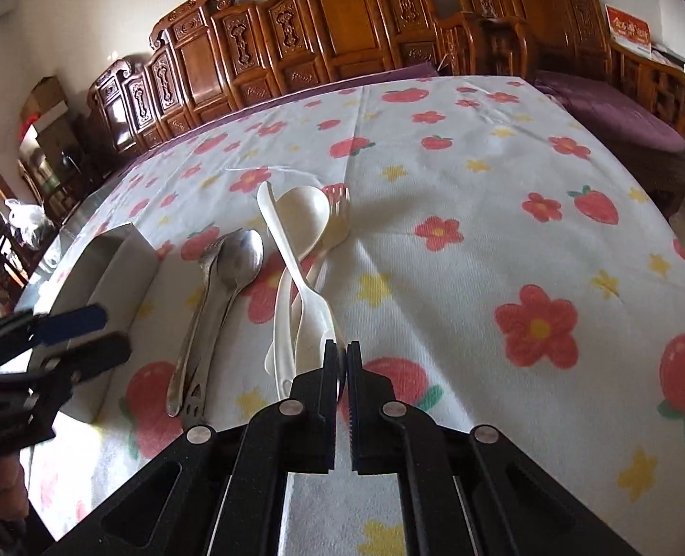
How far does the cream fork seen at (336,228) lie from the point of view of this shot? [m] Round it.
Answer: 0.22 m.
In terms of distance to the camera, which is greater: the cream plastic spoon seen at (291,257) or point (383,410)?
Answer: The cream plastic spoon seen at (291,257).
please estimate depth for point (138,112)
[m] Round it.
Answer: 1.16 m.
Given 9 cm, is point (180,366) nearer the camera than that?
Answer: No.
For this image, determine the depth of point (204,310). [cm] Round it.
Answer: 22 cm.
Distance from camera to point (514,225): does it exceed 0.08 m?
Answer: Yes.
